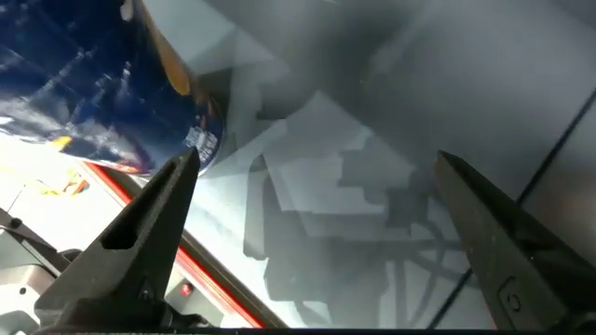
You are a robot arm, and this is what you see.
### I want the depth gap: how far behind the point at (x=458, y=251) is the point at (x=426, y=29)? Round it. Tell me briefly.
3 centimeters.

### What is the depth value of the point at (x=358, y=113)? Round it. Tell me briefly.
20 centimeters or so.

### Please report the distance between the lens and the point at (x=454, y=126). Round it. Tell me briefly.
That's 19 centimeters.

### how far between the point at (x=426, y=29) and the point at (x=358, y=113)
Round it. Tell me briefly.
Around 8 centimeters.

### how far is the point at (x=238, y=252) from the point at (x=454, y=126) in real life
Round it. Tell me briefly.
Somewhere around 16 centimeters.

### distance from camera to the point at (x=505, y=160)? Round it. Tell me briefly.
Somewhere near 19 centimeters.

### How far apart are the point at (x=367, y=158) and the point at (x=505, y=160) in real space, point to point? Round it. Tell me briefly.
They're about 8 centimeters apart.

### Find the depth of the point at (x=367, y=158). Round it. Tell me briefly.
Approximately 19 centimeters.

